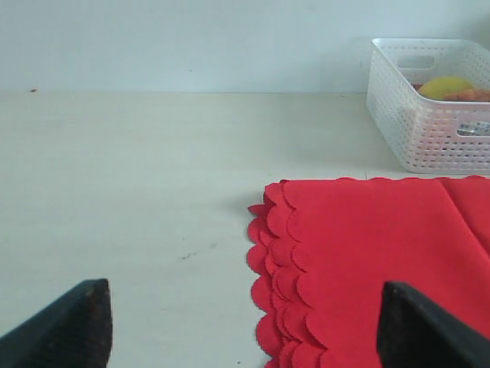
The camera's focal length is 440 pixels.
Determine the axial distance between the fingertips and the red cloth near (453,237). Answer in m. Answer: 0.248 m.
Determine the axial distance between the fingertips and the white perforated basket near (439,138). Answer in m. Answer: 0.350 m.
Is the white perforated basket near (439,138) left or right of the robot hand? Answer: Right.
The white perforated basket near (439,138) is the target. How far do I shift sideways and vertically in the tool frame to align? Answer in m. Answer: Right: 0.201 m; down: 0.034 m.
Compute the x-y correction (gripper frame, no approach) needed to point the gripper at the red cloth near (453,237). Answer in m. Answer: Right: 0.181 m; down: 0.098 m.
